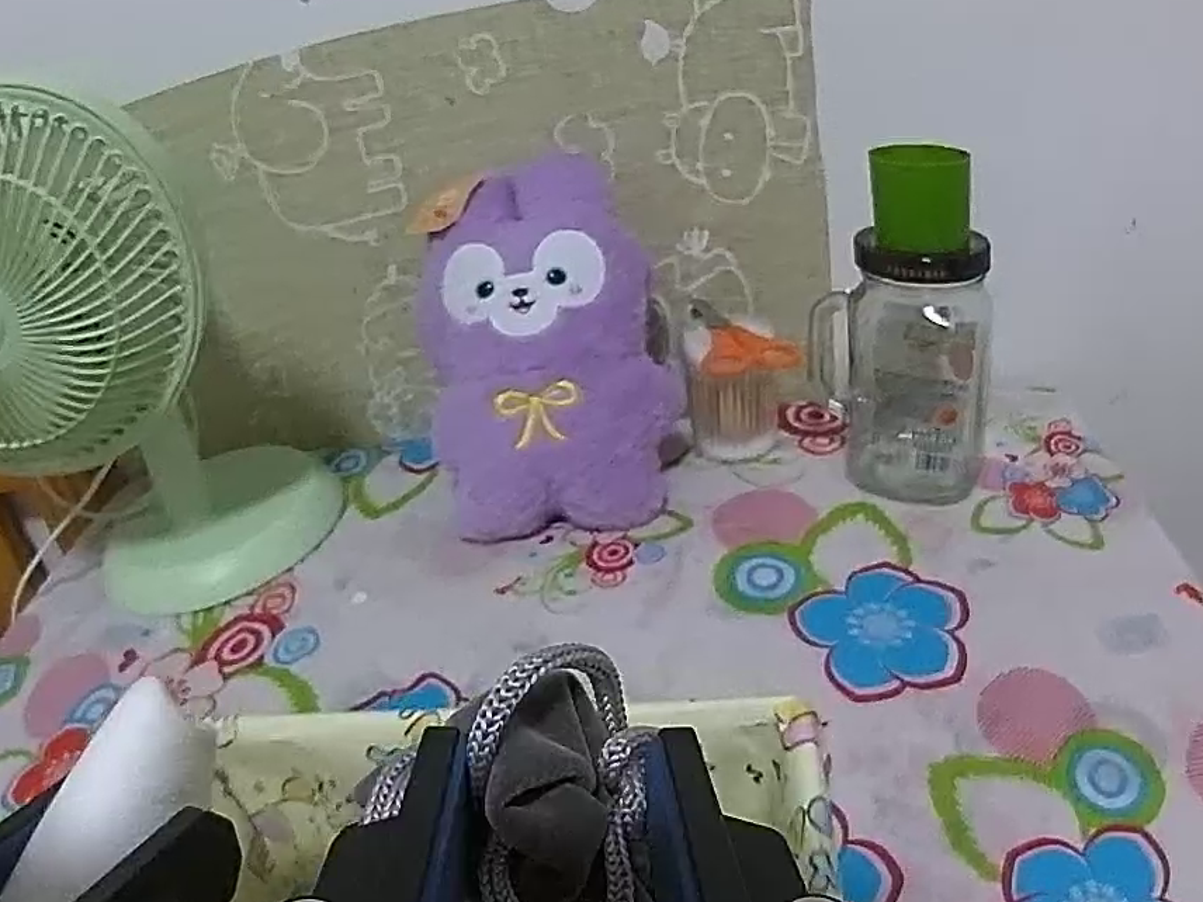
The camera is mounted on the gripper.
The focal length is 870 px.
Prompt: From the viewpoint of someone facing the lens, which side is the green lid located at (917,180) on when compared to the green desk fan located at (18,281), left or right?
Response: Left.

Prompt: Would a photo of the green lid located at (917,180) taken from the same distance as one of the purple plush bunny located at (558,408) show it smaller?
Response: Yes.

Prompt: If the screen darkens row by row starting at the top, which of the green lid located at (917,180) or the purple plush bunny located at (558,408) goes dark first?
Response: The green lid.

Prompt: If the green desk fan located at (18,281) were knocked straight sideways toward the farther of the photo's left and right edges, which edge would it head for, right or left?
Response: Right.

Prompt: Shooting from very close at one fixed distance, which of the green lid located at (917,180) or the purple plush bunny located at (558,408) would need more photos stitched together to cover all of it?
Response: The purple plush bunny.

